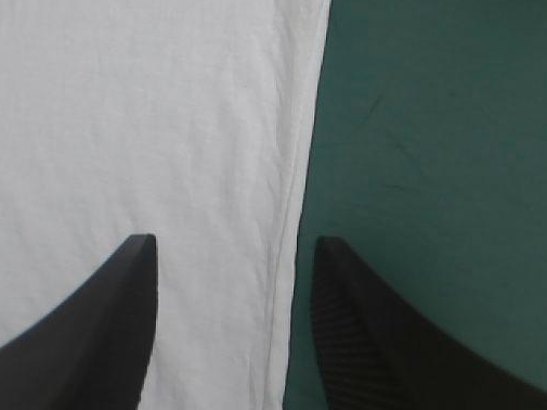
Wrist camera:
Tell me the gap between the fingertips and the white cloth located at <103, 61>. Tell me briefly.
The gap is 23.0 cm.
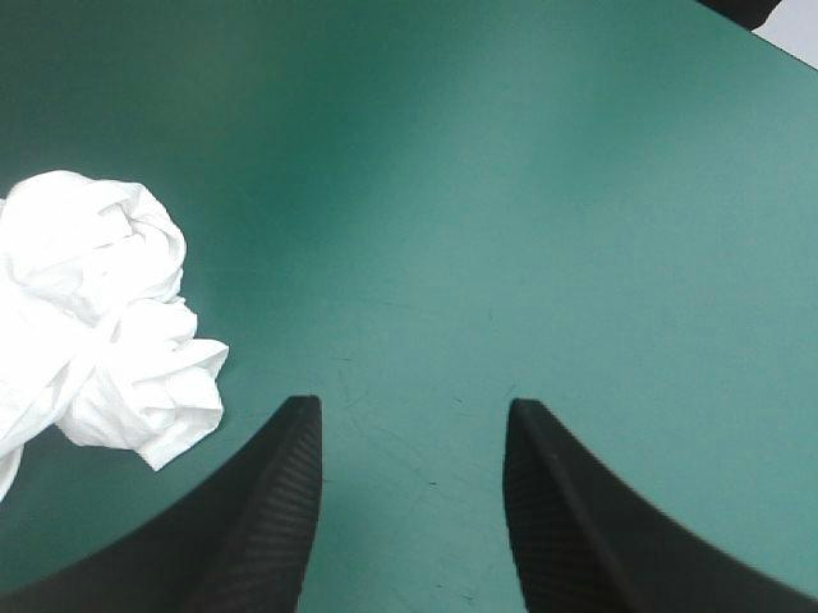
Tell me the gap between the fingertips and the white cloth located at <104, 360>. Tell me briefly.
The gap is 33.5 cm.
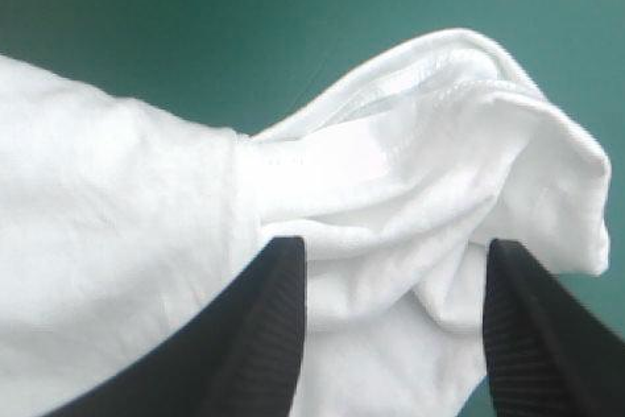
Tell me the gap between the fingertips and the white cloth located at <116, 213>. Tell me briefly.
The gap is 12.7 cm.
